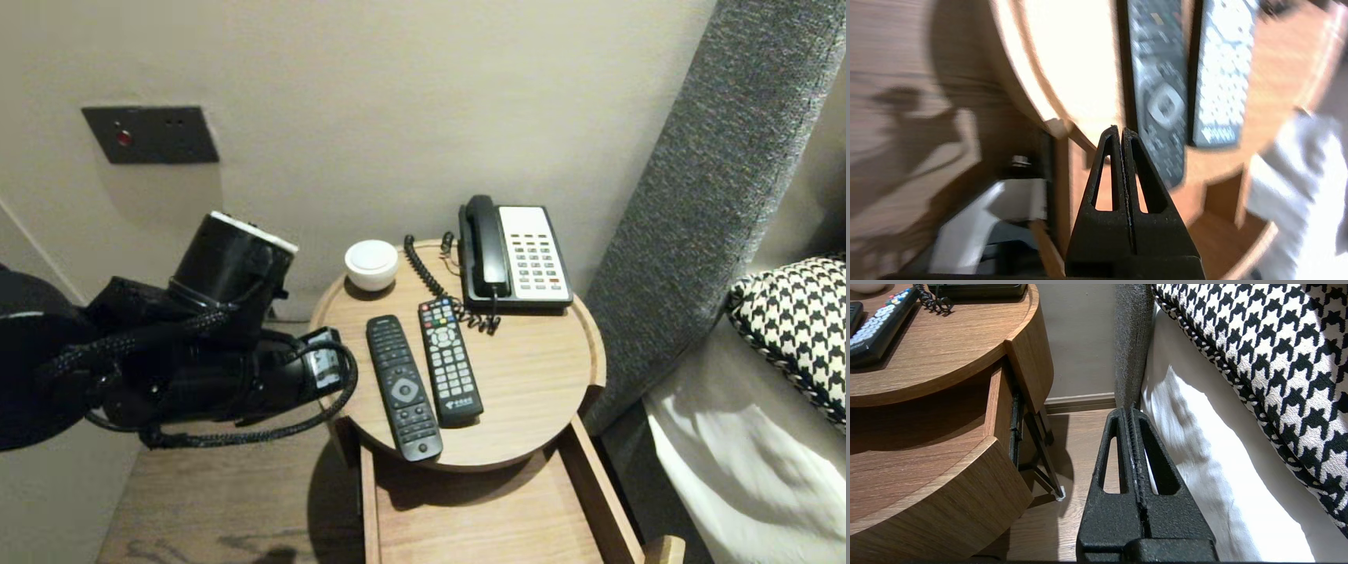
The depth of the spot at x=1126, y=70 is 19.1 centimetres.
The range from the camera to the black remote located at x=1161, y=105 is 19.7 centimetres.
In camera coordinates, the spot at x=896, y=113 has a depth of 62.4 centimetres.
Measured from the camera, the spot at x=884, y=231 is 67.0 centimetres away.
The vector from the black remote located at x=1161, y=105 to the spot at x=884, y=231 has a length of 83.2 centimetres.
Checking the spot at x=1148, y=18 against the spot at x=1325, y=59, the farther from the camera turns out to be the spot at x=1325, y=59.
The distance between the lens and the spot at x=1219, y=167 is 26.7 centimetres.
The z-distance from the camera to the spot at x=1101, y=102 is 19.3 centimetres.
